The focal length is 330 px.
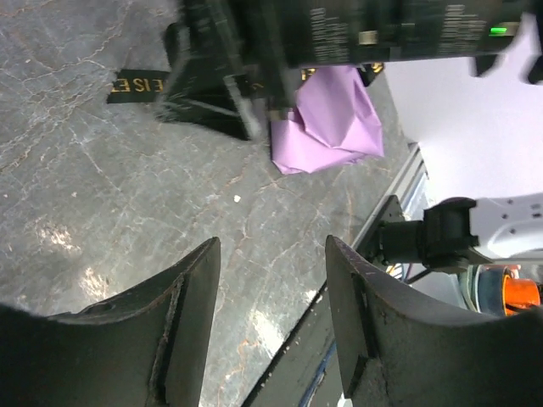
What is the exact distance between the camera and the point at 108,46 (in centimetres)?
23.4

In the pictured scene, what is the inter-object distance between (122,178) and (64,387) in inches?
8.07

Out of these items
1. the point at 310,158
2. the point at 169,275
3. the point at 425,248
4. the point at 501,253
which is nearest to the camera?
the point at 169,275

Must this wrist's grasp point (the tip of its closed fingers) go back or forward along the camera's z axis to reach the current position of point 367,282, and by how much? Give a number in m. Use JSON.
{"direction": "back", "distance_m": 0.057}

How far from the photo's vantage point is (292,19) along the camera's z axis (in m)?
0.155

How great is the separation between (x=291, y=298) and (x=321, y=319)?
0.194 feet

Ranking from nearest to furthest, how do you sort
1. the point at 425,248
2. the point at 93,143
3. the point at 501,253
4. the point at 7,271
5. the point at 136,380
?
1. the point at 136,380
2. the point at 7,271
3. the point at 93,143
4. the point at 501,253
5. the point at 425,248

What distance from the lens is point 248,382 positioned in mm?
293

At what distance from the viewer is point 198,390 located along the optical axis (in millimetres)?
109

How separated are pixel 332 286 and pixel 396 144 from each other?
55.2 cm

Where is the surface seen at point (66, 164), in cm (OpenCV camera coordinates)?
(-13.1, -2.5, 20.5)

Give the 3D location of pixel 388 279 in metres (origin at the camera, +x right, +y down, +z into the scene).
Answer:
(0.033, 0.022, 0.096)

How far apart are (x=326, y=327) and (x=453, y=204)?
8.75 inches

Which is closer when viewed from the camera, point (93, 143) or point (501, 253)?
point (93, 143)

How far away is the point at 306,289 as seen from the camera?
0.370 m

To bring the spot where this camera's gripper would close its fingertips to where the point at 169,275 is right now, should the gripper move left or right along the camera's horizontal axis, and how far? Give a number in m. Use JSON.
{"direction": "left", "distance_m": 0.030}

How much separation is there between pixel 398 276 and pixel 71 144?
492 mm

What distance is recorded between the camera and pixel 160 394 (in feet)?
0.243

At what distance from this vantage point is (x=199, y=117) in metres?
0.216

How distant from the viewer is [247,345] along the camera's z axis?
297mm

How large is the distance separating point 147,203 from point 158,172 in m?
0.026

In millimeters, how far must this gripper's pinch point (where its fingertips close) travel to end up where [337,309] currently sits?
42

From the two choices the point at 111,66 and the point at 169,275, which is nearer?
the point at 169,275

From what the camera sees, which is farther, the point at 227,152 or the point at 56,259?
the point at 227,152

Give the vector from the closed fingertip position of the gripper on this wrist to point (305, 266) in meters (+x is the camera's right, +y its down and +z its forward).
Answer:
(0.035, 0.051, 0.224)

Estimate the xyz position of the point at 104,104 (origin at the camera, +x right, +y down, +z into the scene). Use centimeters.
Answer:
(-11.8, -6.9, 22.7)

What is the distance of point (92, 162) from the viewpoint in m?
0.217
